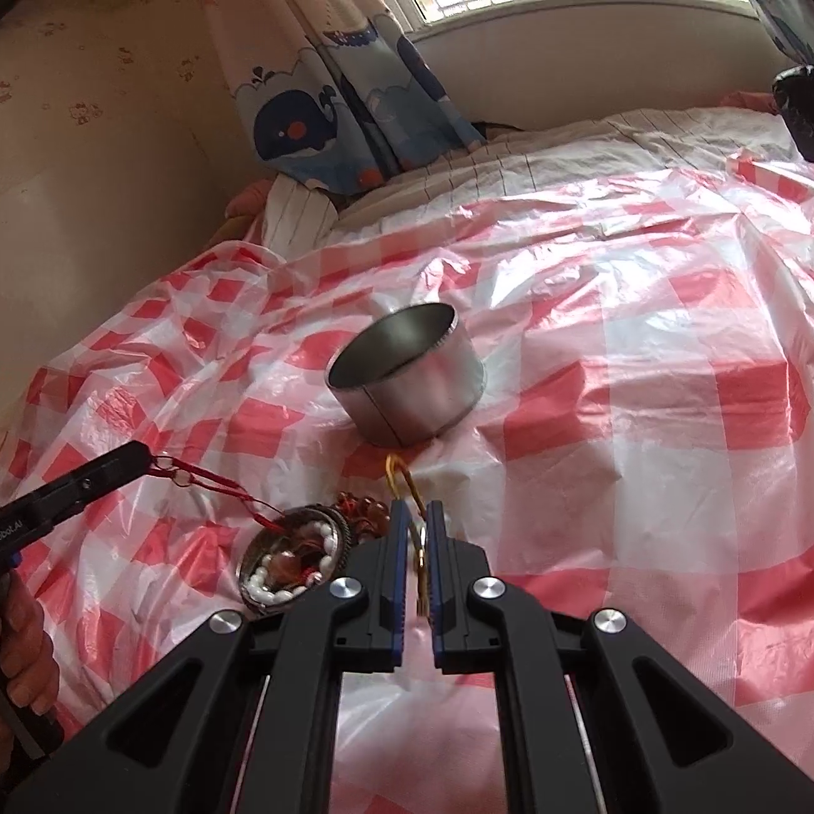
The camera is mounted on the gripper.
From the image, the width of the metal tin at (x=406, y=377) is estimated at 89 mm.
The red-checked plastic sheet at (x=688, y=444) sits 138 mm from the camera.
Seen from the camera, the metal tin at (x=406, y=377) lies at a depth of 215 mm.
As the crow flies, the metal tin at (x=406, y=377) to the red-checked plastic sheet at (x=688, y=444) is 150 mm.
